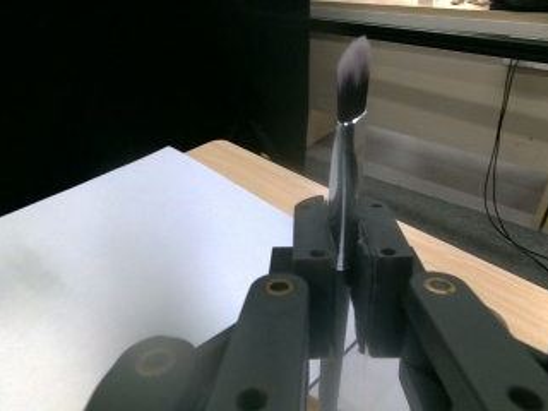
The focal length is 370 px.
Which object lies further away from the lens, the brush @ (x=346, y=172) or pixel (x=230, y=194)?
Answer:
Pixel (x=230, y=194)
How do pixel (x=326, y=107) and pixel (x=261, y=127) compare, which is closer to the camera?
Answer:
Pixel (x=261, y=127)
Estimate how far from the lens pixel (x=439, y=132) is. Measure in feet. No need to be exact.
Answer:
Around 5 feet
dist pixel (x=261, y=127) to the brush @ (x=346, y=172), in feet? No need to be exact.
Answer:
Around 5 feet
Is pixel (x=314, y=76) nearer than 7.7 feet to the camera or not?
Answer:
Yes
Is it pixel (x=225, y=216) or pixel (x=372, y=149) that's closer to the camera?
Answer:
Pixel (x=225, y=216)
